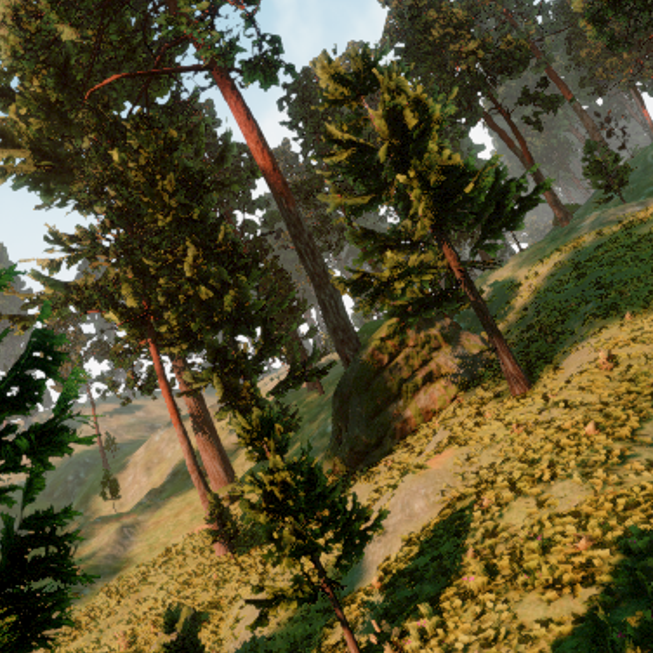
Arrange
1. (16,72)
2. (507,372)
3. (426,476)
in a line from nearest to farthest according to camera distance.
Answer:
(426,476)
(507,372)
(16,72)

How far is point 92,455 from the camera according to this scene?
72.2 m

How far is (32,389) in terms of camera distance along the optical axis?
4.29 metres

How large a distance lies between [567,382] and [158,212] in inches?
805

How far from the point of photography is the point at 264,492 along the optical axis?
12503mm

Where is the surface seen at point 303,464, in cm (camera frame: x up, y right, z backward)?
(-323, -66, -1344)

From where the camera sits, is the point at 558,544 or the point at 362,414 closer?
the point at 558,544

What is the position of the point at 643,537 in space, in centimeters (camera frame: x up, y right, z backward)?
(-359, 531, -1086)

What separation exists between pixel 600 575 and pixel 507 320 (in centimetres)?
2358

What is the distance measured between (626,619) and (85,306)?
34.3m

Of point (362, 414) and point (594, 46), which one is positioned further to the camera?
point (594, 46)

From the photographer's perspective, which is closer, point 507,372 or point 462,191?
point 462,191

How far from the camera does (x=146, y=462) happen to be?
62.6 meters

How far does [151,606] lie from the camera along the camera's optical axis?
28355 mm

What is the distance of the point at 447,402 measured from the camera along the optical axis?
29.6 metres

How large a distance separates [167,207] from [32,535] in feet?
87.3

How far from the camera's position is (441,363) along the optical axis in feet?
100

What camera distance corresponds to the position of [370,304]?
2137 cm

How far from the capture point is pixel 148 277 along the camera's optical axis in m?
34.8

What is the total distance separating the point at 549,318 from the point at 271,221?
123 ft

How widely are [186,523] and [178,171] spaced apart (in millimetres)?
24332

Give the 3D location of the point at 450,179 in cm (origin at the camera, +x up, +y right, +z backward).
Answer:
(536, 430, -2078)

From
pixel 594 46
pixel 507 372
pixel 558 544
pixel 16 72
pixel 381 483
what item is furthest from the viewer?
pixel 594 46
